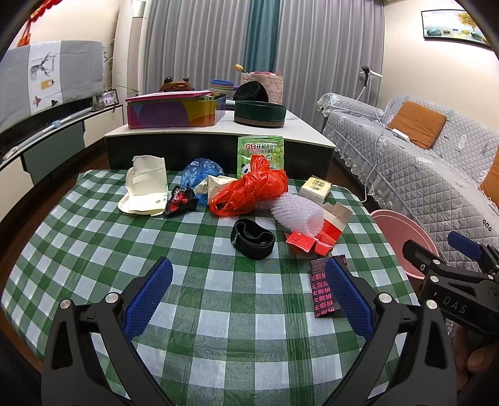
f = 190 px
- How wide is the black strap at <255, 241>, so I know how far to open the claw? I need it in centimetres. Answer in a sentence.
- In reality, the black strap at <255, 241> is 6.1 centimetres wide.
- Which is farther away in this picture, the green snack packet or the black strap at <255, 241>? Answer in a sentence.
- Comparing how far the green snack packet and the black strap at <255, 241> are from the camera, the farther is the green snack packet.
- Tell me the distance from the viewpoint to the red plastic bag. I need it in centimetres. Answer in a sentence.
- The red plastic bag lies at roughly 29.6 centimetres from the camera.
